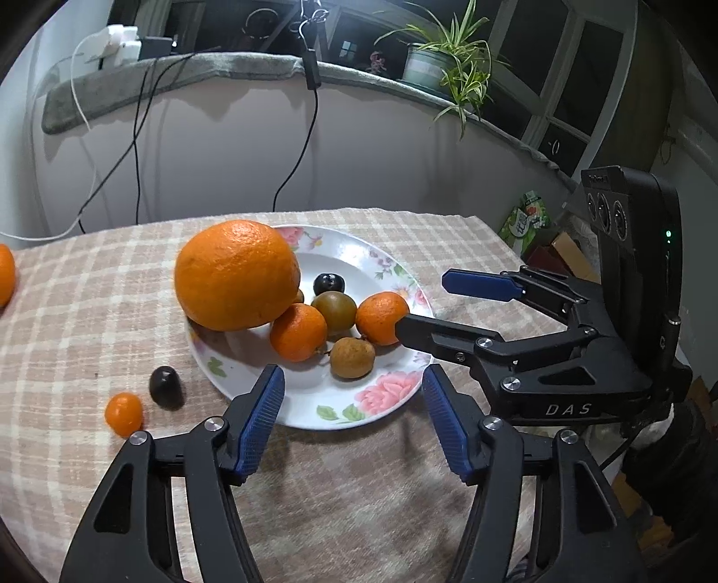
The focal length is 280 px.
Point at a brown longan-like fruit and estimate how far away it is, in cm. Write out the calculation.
Position in the image: (352, 357)
Edge pixels: (329, 358), (375, 358)
Apparent size = 375 - 329 = 46 px
Physical size ≈ 2.9 cm
Depth = focal length · physical size / apparent size = 280 · 2.9 / 46 = 17.7 cm
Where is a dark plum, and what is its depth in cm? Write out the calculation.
Position in the image: (329, 284)
Edge pixels: (313, 285), (344, 281)
Apparent size = √((344 - 313)² + (285 - 281)²) = 31 px
Physical size ≈ 2.5 cm
Depth = focal length · physical size / apparent size = 280 · 2.5 / 31 = 22.6 cm
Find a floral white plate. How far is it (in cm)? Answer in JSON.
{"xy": [395, 395], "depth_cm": 15.5}
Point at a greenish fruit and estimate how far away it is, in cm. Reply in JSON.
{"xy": [334, 310], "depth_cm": 18.8}
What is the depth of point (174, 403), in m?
0.13
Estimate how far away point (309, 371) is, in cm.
18.0
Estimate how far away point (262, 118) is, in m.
0.35
